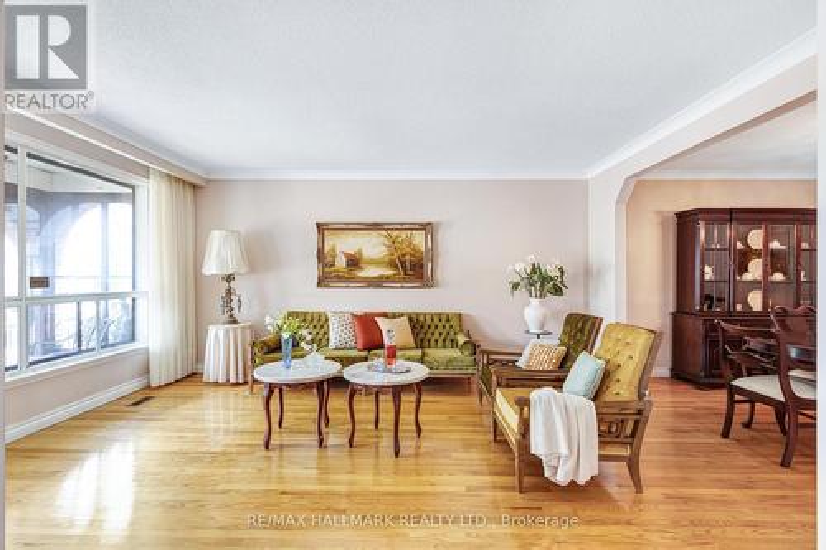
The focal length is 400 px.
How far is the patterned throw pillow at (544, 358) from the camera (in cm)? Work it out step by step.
Endpoints: (526, 356), (563, 358)
Real size: about 32.6 cm
Size in the image = sqrt((563 - 526)^2 + (358 - 356)^2) = 37 px
Distance = focal length * real size / size in the image = 400 * 32.6 / 37 = 352.4 cm
